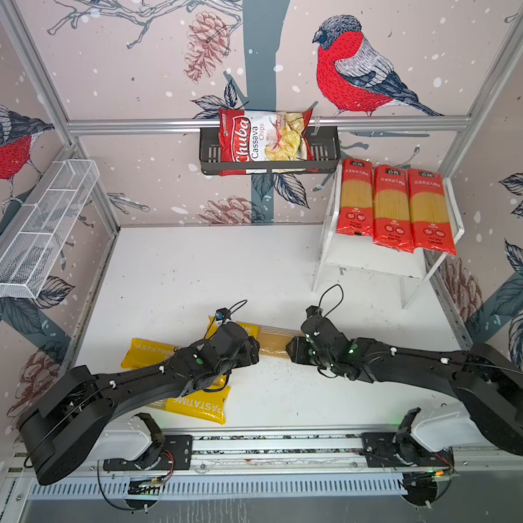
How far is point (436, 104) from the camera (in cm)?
92.1
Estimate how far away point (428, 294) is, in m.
1.04
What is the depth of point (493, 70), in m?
0.84
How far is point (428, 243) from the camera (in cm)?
70.5
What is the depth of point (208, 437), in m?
0.78
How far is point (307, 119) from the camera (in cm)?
87.3
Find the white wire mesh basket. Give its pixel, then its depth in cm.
(18, 272), 70.7 cm
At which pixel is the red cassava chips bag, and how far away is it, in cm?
(243, 135), 88.5 cm
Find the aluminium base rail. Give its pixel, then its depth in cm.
(303, 453), 75.6 cm
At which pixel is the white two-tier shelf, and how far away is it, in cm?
(414, 268), 90.1 cm
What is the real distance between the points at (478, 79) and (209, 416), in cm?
115.4
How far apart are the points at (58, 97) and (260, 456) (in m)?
1.08
